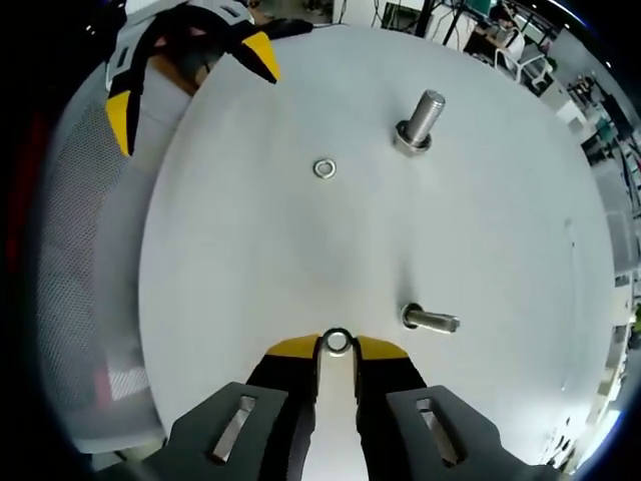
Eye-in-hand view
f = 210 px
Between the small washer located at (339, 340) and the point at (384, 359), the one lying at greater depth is the small washer located at (339, 340).
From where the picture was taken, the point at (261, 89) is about 8 in away.
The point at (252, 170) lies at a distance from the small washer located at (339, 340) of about 6 in.
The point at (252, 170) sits 7 in from the camera.
